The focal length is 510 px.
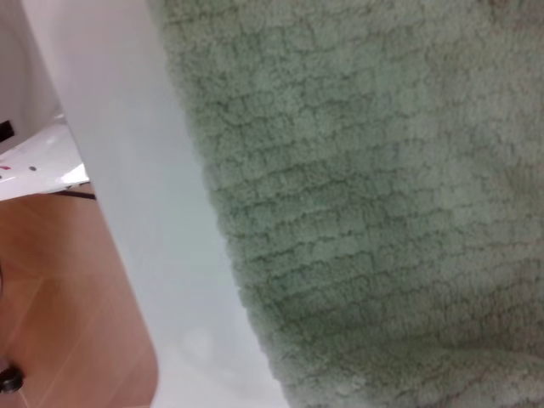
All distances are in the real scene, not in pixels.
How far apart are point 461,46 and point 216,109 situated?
78 mm

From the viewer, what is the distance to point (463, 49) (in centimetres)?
15.8

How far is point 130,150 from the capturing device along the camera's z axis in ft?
0.619

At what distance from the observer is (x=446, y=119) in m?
0.166

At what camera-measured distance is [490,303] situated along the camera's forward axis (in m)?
0.184

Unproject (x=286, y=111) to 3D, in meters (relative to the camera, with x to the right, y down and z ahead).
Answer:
(0.003, -0.030, 0.165)

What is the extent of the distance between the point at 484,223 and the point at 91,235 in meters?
1.149

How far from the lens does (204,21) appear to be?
0.516ft

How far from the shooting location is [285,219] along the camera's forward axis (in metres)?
0.176

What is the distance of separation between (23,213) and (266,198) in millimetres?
1191

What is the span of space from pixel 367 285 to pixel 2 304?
1372 mm

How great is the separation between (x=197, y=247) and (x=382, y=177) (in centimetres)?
7.8

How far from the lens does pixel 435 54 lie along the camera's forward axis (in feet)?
0.517

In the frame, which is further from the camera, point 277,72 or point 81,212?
point 81,212

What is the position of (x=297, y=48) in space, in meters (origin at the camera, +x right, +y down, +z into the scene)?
(0.006, -0.048, 0.157)

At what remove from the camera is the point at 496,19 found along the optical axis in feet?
0.506

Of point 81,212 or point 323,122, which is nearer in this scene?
point 323,122

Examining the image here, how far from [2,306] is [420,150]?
4.595ft

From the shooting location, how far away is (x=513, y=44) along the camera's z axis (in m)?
0.157

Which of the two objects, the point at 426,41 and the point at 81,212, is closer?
the point at 426,41

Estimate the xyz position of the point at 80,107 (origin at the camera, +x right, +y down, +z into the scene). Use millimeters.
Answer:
(-70, -35, 184)
